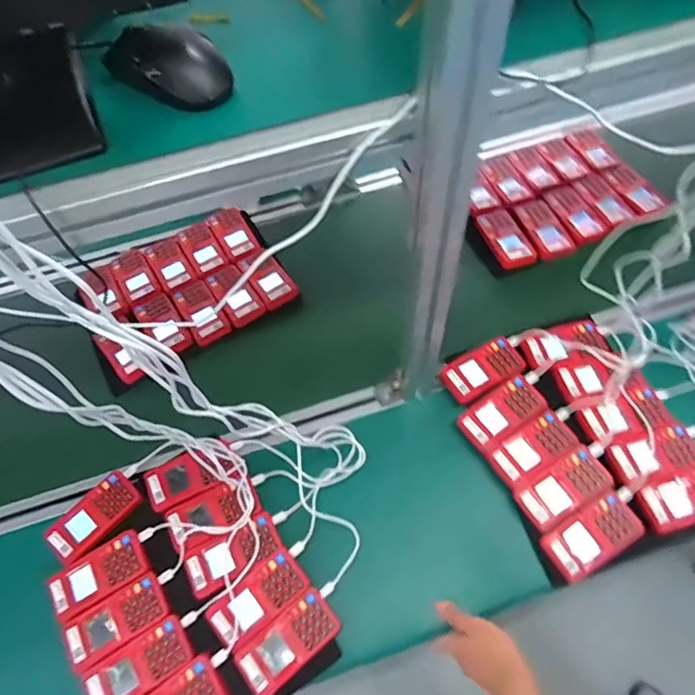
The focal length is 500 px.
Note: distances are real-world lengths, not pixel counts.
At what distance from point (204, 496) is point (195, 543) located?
0.062m

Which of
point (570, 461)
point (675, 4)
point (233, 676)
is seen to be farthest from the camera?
point (570, 461)

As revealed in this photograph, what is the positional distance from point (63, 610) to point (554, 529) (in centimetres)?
63.2

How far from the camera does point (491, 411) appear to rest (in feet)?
2.409

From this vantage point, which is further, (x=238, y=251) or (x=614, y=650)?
(x=614, y=650)

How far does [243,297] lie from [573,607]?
111.4 centimetres

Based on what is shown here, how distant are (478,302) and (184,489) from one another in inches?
22.07

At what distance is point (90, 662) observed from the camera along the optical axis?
59.5cm

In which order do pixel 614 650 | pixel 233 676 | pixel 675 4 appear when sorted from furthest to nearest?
pixel 614 650, pixel 233 676, pixel 675 4

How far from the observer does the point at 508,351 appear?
0.780m

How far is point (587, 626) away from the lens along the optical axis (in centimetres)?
123.6

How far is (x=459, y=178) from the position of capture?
1.315 feet

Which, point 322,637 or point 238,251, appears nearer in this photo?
point 322,637

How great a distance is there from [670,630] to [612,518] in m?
0.812

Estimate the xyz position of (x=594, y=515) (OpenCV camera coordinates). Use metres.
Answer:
(0.320, 0.217, 0.651)

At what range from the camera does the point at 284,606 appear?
0.625 m

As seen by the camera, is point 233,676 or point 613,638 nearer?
point 233,676

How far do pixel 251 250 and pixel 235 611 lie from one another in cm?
58.2

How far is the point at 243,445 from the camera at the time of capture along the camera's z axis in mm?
705

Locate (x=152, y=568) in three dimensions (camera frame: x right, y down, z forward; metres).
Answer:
(-0.256, 0.289, 0.660)

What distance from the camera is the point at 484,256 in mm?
915

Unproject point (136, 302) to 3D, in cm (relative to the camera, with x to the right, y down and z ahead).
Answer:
(-35.7, -7.7, 85.1)

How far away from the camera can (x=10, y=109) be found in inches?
16.68
